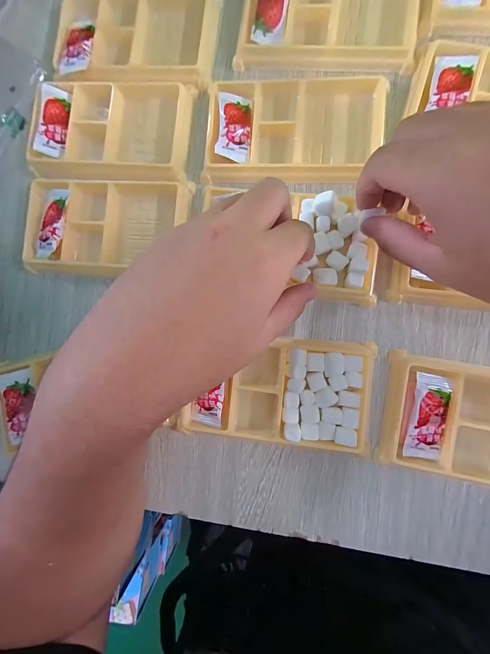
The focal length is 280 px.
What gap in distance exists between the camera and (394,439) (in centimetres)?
18.6

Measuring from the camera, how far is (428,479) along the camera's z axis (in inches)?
7.52

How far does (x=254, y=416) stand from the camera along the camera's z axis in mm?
210

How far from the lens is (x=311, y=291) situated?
0.176m

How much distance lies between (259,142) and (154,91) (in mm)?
100

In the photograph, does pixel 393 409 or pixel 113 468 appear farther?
pixel 393 409

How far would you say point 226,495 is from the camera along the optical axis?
8.22 inches

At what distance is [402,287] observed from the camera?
193 millimetres

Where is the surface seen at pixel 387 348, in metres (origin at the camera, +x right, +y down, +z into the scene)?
(0.102, 0.015, 0.200)

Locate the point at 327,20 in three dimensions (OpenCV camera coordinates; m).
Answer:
(0.064, -0.237, 0.216)

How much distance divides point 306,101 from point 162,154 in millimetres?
120

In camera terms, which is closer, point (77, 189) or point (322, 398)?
point (322, 398)

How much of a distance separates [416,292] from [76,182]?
272 millimetres

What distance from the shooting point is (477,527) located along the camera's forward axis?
0.186 meters

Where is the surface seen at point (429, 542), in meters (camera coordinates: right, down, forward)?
(0.125, 0.145, 0.189)

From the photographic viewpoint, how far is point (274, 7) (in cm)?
21.2

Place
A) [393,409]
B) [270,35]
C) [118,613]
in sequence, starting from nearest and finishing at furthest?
[393,409]
[270,35]
[118,613]

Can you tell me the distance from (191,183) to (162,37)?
0.428 feet

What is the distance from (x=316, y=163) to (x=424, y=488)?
246 millimetres

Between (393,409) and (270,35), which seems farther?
(270,35)

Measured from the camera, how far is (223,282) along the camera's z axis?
4.82 inches

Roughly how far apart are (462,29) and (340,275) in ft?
0.663

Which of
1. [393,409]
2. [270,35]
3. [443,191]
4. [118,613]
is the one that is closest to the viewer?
[443,191]
